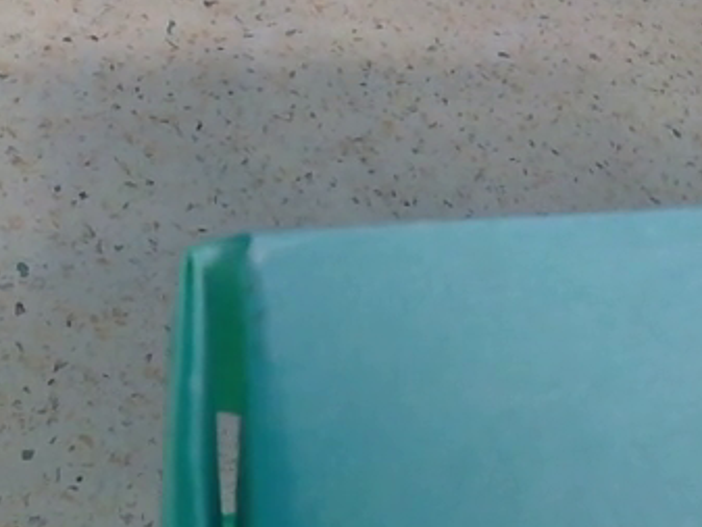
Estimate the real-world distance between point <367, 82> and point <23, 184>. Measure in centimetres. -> Roughly 12.3 cm in a straight line.
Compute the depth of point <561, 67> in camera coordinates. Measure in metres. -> Maybe 0.325 m.
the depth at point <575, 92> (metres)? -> 0.322 m.
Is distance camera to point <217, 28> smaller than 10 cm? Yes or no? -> no
